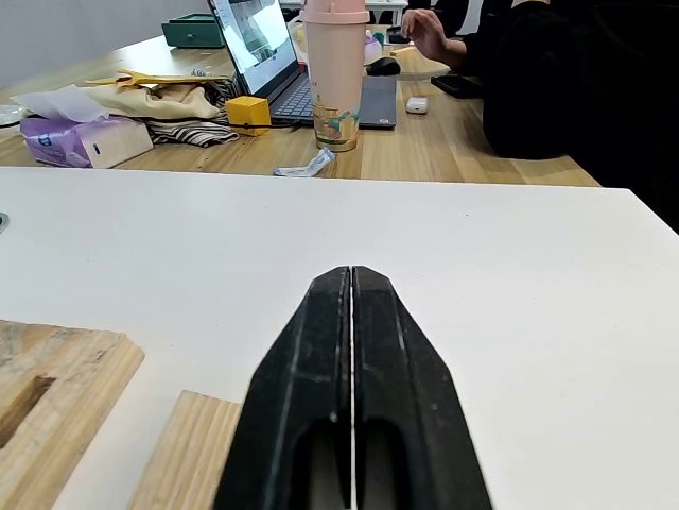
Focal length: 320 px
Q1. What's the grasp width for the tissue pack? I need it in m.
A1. 0.056

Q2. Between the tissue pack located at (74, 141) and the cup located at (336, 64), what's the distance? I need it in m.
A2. 0.344

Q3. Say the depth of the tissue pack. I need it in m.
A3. 0.402

